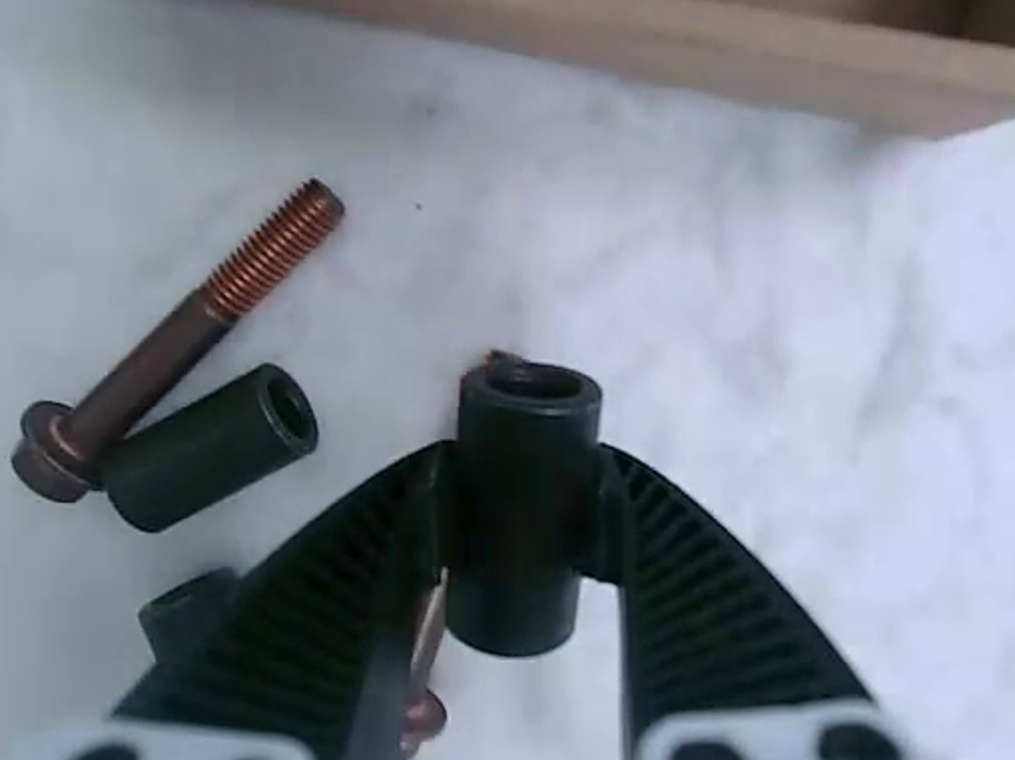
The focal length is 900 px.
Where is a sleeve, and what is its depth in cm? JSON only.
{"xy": [523, 545], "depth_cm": 12.0}
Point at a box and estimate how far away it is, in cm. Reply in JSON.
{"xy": [485, 16], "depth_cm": 12.5}
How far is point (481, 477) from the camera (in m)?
0.12
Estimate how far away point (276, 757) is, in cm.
7.6
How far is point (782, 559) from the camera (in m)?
0.16
